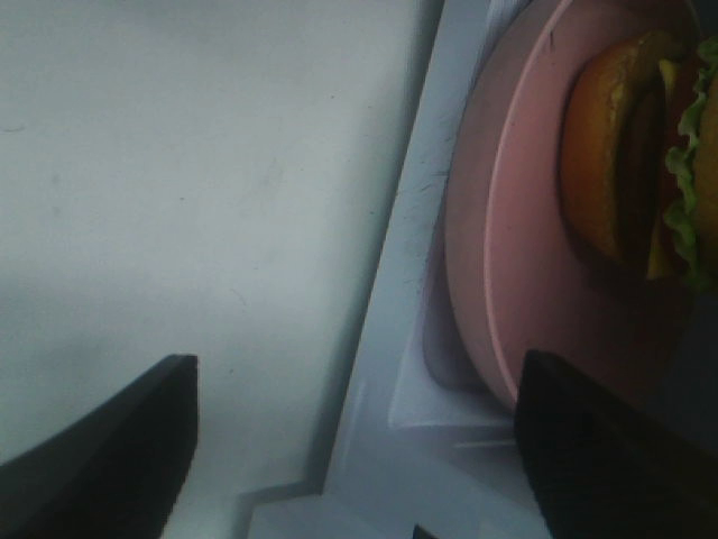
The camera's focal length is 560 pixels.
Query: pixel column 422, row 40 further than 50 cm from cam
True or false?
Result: false
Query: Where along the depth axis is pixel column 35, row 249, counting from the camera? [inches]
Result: 7.1
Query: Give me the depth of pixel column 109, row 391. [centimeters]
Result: 20.1
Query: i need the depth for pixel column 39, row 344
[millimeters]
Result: 185
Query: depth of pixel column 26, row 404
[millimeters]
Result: 185
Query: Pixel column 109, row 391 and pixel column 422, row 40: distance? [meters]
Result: 0.201
